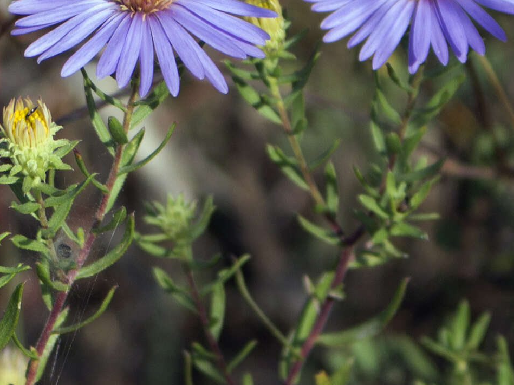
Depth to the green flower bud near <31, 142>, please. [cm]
14.9 cm.
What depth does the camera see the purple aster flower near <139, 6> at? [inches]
6.4 in.
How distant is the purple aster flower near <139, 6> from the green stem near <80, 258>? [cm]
3.3 cm.
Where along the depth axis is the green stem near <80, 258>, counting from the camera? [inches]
6.1 in.
